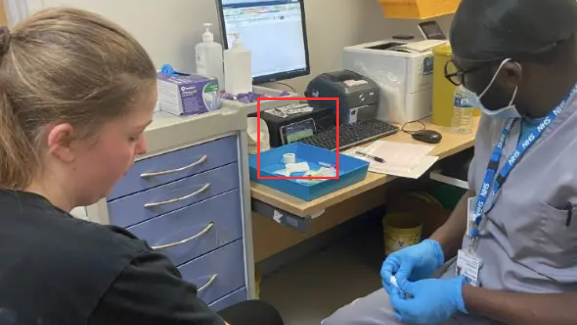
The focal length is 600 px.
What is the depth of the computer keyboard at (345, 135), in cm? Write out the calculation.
Endpoints: (297, 141), (398, 128)
Actual size ≈ 36.3 cm
Apparent size = √((398 − 297)² + (141 − 128)²) = 102 px
Depth = focal length × actual size / apparent size = 600 × 36.3 / 102 = 213.5 cm
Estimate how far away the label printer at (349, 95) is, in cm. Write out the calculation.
Endpoints: (304, 94), (379, 94)
Actual size ≈ 28.8 cm
Apparent size = 379 − 304 = 75 px
Depth = focal length × actual size / apparent size = 600 × 28.8 / 75 = 230.4 cm
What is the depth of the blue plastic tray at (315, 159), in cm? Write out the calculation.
Endpoints: (250, 155), (352, 184)
Actual size ≈ 32.6 cm
Apparent size = √((352 − 250)² + (184 − 155)²) = 106 px
Depth = focal length × actual size / apparent size = 600 × 32.6 / 106 = 184.5 cm
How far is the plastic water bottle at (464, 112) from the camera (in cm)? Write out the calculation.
Endpoints: (462, 86), (458, 132)
Actual size ≈ 17.2 cm
Apparent size = √((462 − 458)² + (132 − 86)²) = 46 px
Depth = focal length × actual size / apparent size = 600 × 17.2 / 46 = 224.3 cm
